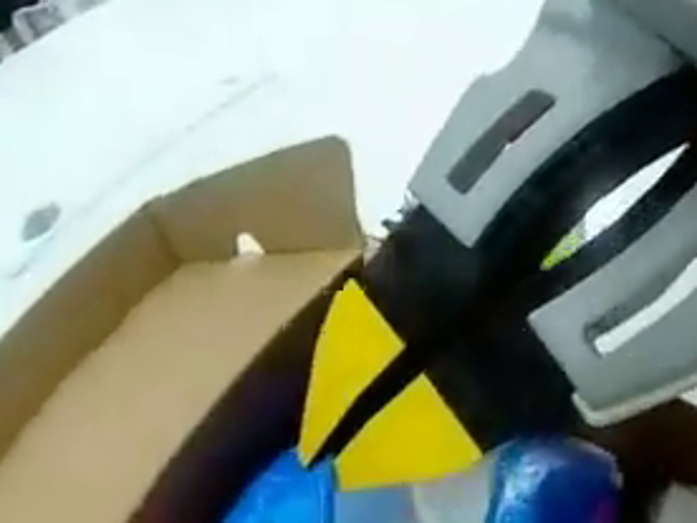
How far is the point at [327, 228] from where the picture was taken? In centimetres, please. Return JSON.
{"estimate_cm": 18.9}
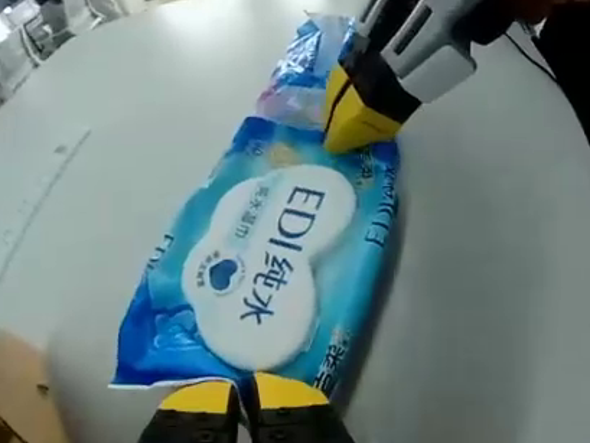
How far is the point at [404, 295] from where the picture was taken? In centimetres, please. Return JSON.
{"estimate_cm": 16.2}
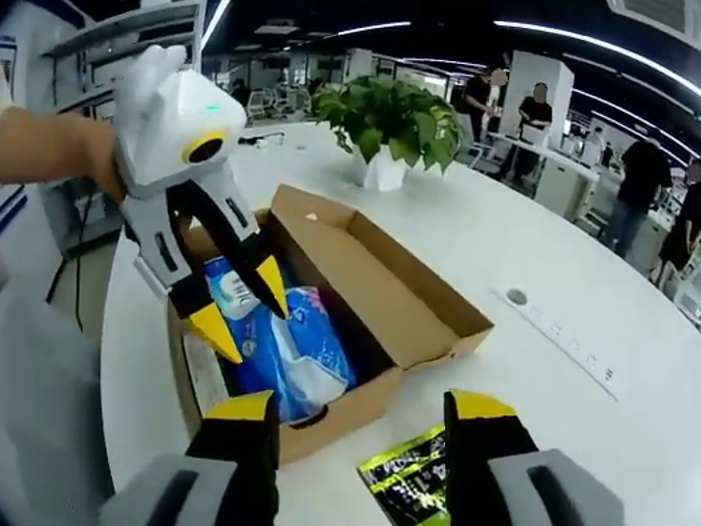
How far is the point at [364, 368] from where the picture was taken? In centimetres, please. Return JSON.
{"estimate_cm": 23.0}
